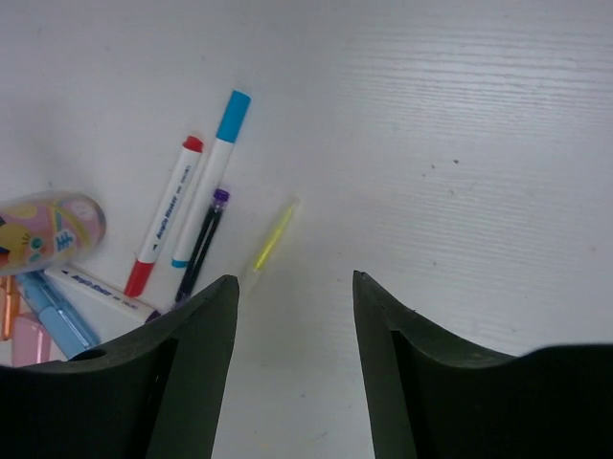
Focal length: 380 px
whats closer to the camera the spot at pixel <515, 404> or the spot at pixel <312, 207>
The spot at pixel <515, 404>.
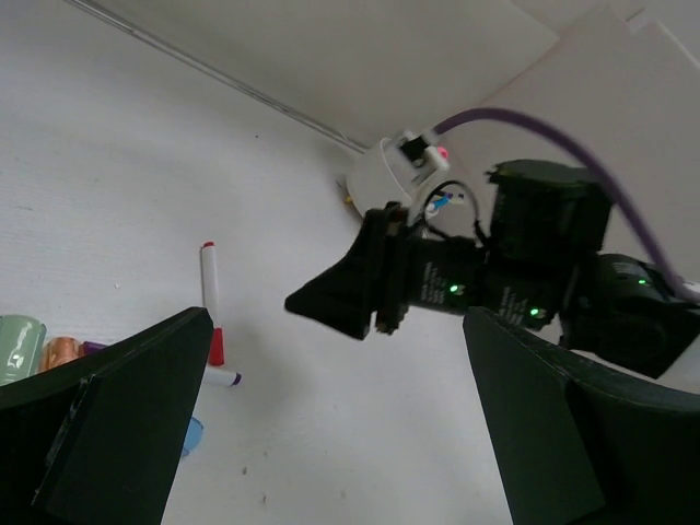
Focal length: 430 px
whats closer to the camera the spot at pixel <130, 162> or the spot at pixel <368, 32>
The spot at pixel <130, 162>.
